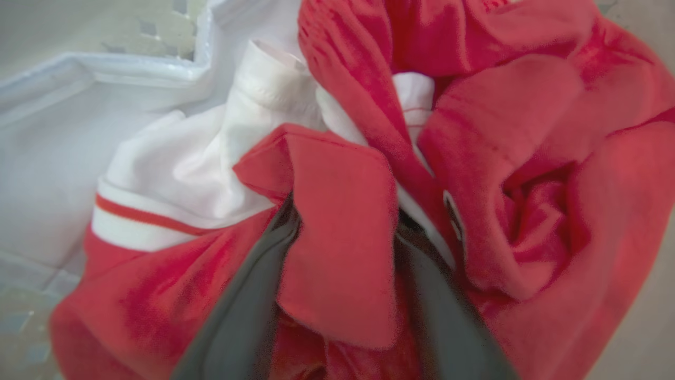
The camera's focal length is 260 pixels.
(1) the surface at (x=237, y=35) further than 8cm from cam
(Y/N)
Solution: Y
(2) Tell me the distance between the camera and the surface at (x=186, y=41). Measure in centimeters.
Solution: 18.0cm
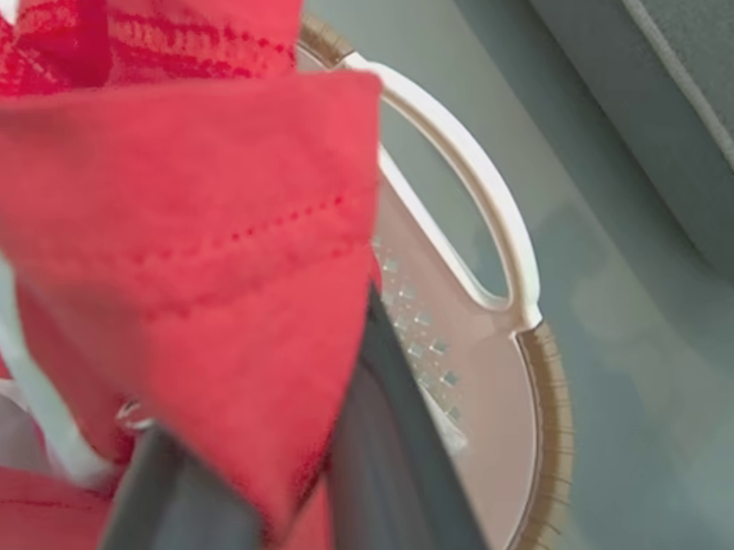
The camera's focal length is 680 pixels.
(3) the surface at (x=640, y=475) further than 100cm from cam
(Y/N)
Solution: N
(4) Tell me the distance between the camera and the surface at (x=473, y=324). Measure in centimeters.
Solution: 26.5cm
